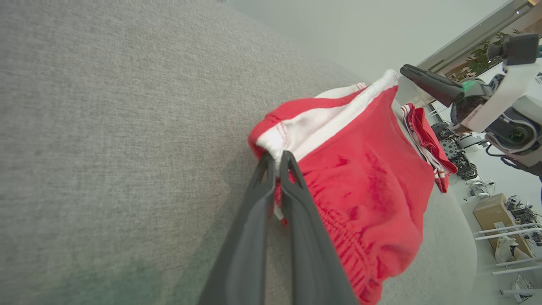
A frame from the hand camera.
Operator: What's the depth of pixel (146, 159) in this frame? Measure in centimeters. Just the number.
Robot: 10.5
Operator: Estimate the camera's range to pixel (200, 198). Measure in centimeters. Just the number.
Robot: 11.2
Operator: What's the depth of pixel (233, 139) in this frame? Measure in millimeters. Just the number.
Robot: 144
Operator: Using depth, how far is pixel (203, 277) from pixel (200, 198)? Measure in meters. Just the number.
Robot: 0.038
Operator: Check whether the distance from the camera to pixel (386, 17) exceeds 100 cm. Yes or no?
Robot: No
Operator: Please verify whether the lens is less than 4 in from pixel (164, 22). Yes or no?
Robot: No
